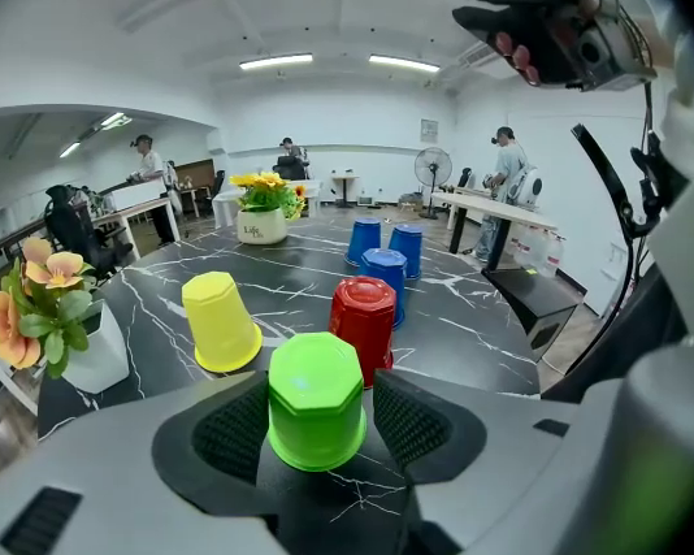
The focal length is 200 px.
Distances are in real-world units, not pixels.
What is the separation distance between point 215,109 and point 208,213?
2635 mm

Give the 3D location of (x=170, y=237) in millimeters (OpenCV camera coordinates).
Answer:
(-2678, -634, 2278)

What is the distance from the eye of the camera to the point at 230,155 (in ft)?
13.063

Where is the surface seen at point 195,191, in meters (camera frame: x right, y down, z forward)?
(-3.939, -2.316, 4.030)

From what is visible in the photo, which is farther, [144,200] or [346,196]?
[346,196]

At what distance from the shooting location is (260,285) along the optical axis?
0.289 meters

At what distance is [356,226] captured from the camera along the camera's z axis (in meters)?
0.349

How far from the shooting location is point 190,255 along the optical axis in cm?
37.1

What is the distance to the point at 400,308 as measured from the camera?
0.756ft

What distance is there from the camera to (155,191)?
172.3 centimetres

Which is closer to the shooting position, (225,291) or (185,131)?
(225,291)

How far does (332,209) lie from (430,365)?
4.683 metres

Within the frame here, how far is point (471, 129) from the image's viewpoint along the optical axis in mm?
3689

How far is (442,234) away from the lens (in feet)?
10.765

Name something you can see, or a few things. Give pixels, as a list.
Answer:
- green cup [316,389]

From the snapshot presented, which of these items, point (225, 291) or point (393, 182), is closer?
point (225, 291)

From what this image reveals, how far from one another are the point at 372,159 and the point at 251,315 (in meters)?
5.402

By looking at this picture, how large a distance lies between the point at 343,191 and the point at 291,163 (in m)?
2.021
